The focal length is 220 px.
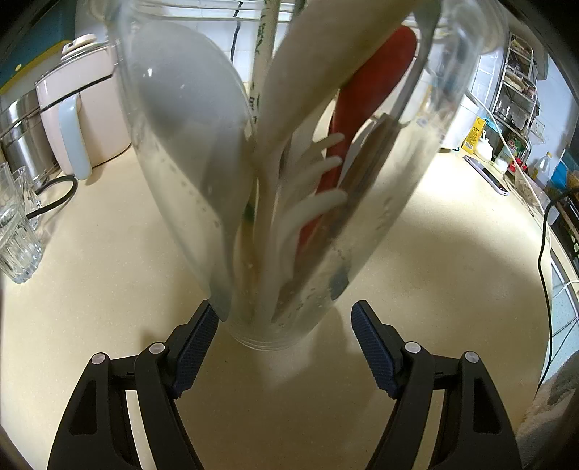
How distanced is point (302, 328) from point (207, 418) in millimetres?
77

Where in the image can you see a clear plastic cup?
(286, 224)

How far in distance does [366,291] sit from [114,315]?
178 millimetres

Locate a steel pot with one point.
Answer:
(22, 137)

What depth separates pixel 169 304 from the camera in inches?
5.01

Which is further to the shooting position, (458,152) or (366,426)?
(458,152)

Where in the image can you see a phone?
(487,175)

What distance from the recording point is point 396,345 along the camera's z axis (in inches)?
2.95

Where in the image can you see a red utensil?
[366, 109]

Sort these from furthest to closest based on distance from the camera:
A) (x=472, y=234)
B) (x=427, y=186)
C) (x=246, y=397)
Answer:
(x=427, y=186)
(x=472, y=234)
(x=246, y=397)

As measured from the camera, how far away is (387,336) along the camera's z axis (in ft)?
0.266

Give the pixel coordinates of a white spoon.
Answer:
(188, 137)

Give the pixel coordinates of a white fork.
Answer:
(308, 203)

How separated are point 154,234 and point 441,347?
241 mm

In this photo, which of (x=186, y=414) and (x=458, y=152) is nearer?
(x=186, y=414)

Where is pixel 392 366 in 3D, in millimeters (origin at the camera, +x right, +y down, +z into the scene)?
(39, 45, 65)

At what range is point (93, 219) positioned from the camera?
16.7cm

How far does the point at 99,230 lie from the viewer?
0.522ft

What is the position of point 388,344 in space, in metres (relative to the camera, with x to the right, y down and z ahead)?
(0.041, 0.040, 0.076)

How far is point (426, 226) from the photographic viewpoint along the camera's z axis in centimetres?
20.3

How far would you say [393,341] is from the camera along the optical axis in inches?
3.06

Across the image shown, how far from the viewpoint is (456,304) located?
0.143m

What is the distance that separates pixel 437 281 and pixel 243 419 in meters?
0.179
